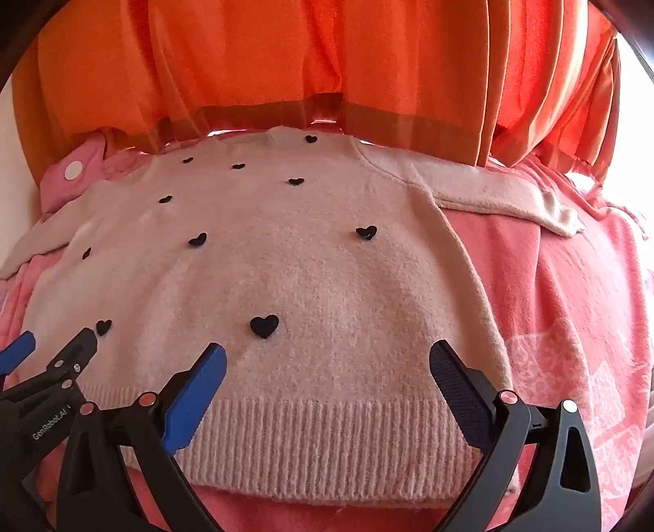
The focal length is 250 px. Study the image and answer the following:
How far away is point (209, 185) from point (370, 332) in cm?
27.0

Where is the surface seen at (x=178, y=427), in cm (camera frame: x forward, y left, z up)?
(6.2, 4.9, -5.0)

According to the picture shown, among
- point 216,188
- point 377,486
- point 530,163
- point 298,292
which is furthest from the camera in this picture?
point 530,163

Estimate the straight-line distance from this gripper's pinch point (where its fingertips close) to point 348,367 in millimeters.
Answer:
27

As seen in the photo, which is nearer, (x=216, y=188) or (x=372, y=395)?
(x=372, y=395)

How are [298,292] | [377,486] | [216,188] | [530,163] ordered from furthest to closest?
[530,163]
[216,188]
[298,292]
[377,486]

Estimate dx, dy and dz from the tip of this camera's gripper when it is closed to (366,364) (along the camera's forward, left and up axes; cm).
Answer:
(1.7, -2.3, -1.7)

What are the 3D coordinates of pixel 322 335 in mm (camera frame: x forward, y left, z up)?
(158, 3, -38)

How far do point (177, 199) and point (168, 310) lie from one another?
0.18 m

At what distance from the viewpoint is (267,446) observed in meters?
0.11

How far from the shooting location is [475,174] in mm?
326

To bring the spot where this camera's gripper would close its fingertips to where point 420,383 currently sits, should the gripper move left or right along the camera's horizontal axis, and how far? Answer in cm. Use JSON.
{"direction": "right", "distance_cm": 5.5}

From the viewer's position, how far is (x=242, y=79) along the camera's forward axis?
351mm

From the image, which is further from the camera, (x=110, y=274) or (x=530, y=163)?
(x=530, y=163)

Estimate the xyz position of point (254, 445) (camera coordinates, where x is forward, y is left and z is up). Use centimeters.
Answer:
(11.4, 4.0, -9.4)

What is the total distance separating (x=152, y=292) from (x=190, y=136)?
44.1 cm

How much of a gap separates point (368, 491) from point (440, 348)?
8.7 centimetres

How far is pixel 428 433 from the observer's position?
0.378 feet

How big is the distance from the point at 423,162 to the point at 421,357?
0.988 feet

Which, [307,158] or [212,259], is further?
[307,158]

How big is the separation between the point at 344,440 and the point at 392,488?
4.1 centimetres

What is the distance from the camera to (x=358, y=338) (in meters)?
0.16

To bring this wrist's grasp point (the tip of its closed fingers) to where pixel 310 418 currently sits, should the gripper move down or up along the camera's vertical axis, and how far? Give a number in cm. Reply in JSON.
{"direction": "down", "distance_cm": 4.2}

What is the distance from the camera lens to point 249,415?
0.12m

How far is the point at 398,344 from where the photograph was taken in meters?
0.15

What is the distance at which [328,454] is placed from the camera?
4.38 inches

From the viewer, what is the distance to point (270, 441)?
11.6cm
